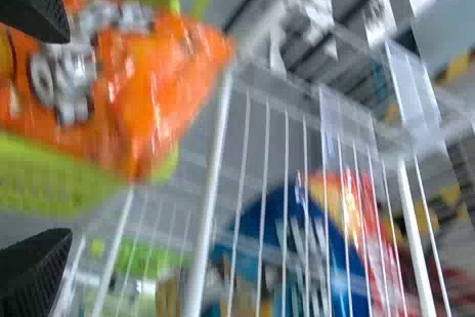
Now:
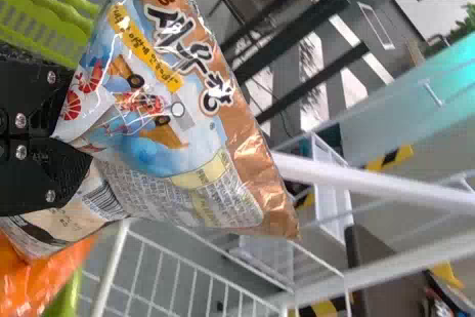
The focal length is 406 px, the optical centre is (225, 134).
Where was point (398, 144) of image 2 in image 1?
out of view
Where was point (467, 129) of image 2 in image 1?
out of view
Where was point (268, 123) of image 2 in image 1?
[333, 43]
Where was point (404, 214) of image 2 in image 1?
out of view
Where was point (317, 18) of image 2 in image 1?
out of view
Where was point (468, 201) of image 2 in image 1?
out of view
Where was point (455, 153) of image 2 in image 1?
out of view
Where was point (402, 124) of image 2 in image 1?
out of view
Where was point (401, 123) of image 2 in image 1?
out of view
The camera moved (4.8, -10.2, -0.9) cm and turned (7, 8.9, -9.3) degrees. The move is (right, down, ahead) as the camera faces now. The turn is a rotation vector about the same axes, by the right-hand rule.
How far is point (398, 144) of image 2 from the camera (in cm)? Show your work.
Same point in image 1: out of view, so can't triangulate
Estimated depth ≈ 197.9 cm
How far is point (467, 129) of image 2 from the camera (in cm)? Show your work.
Same point in image 1: out of view, so can't triangulate
Estimated depth ≈ 173.6 cm
